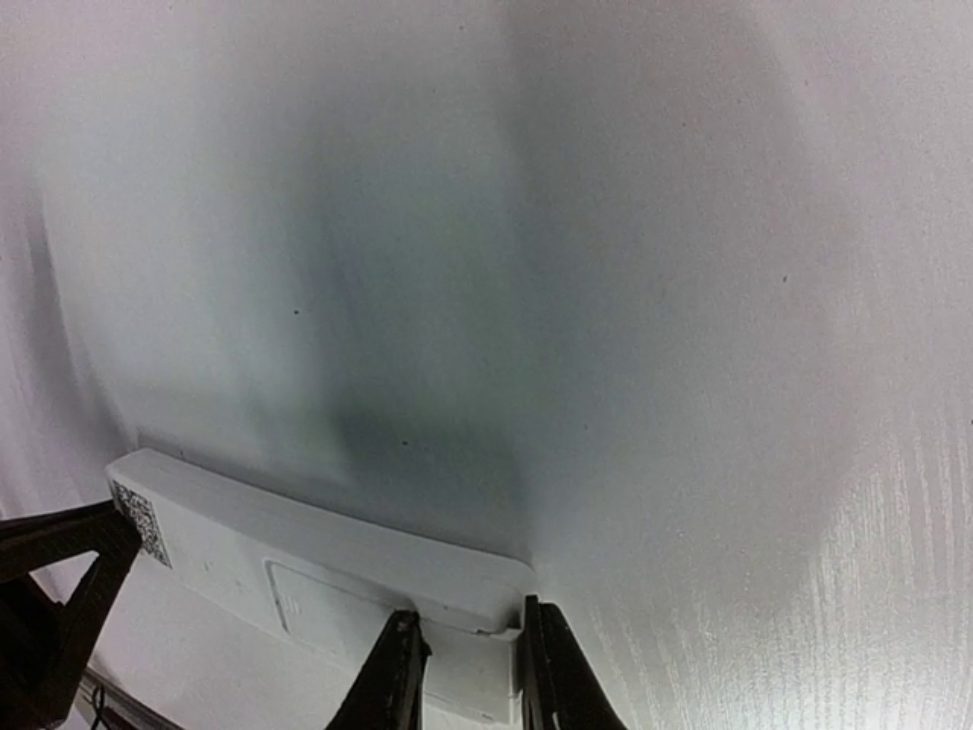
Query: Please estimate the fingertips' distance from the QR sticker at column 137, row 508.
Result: around 116 mm
